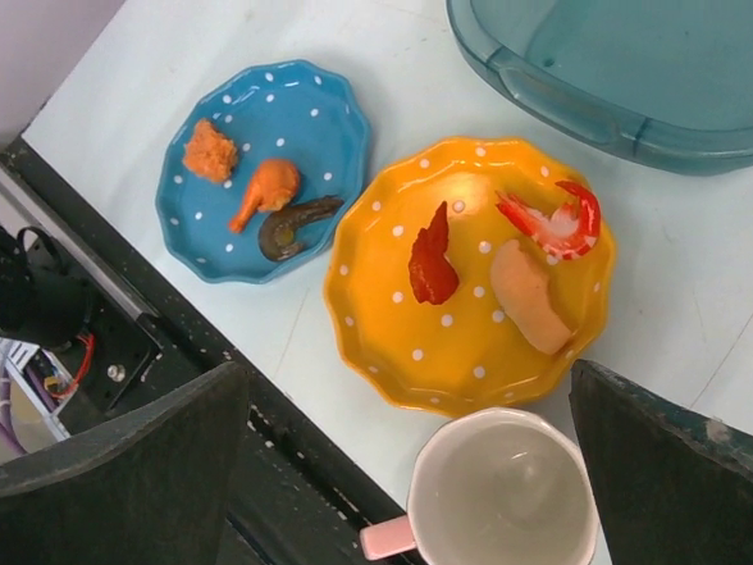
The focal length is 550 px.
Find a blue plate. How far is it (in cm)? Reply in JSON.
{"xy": [283, 108], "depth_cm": 46.7}
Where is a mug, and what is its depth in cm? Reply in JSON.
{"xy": [498, 524], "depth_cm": 31.0}
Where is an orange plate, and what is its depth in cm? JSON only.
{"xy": [445, 358], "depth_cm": 36.7}
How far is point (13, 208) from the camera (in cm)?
56.5
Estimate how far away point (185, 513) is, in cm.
10.7
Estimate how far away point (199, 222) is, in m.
0.47
